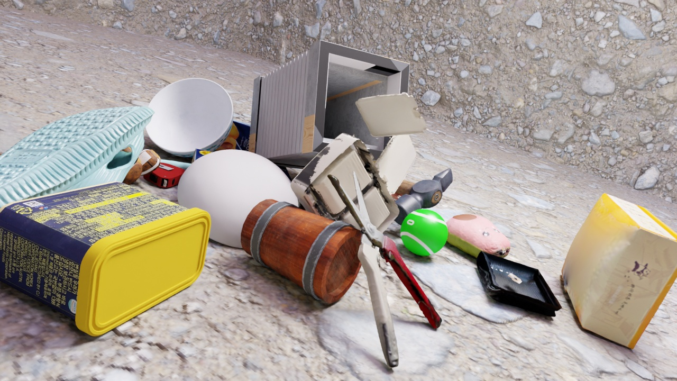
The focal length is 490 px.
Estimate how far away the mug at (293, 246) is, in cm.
52.4
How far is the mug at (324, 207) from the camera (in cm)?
74.1
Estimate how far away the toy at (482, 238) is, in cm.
74.7
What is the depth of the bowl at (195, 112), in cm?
82.0
